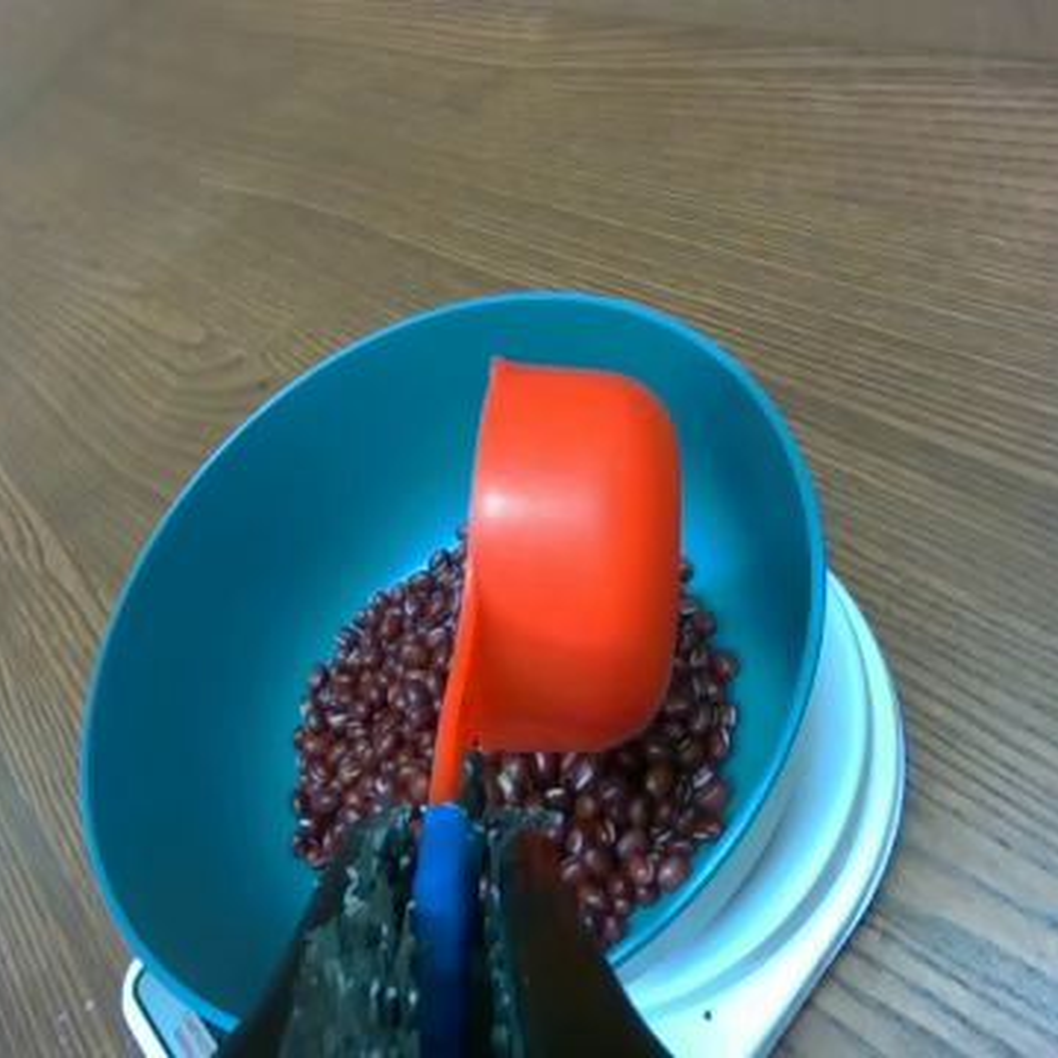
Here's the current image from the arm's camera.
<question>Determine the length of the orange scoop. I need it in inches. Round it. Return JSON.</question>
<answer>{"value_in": 2}</answer>
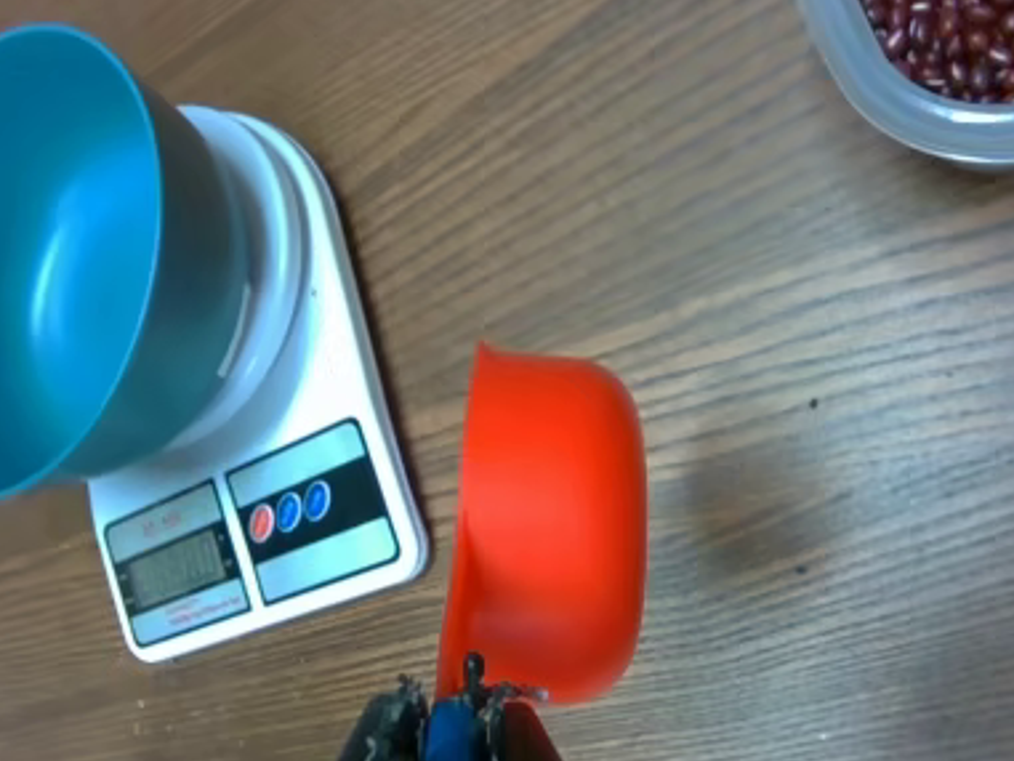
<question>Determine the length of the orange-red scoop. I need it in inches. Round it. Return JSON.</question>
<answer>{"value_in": 2}</answer>
